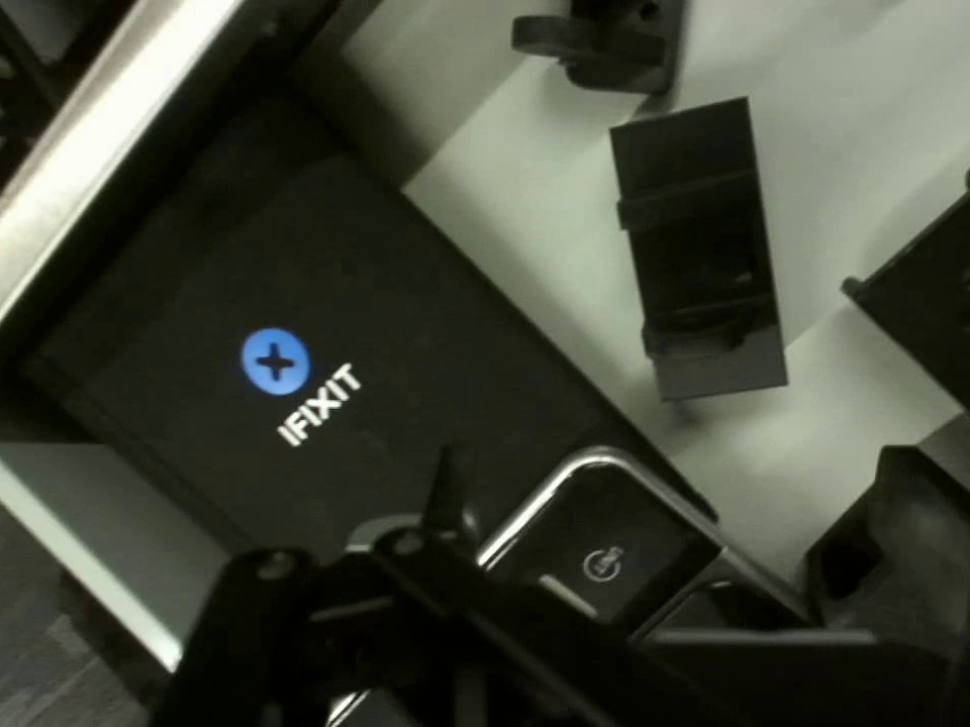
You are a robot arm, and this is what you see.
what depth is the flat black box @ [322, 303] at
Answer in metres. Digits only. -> 0.218
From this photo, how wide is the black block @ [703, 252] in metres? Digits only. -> 0.034
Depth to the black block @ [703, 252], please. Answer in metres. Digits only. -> 0.193
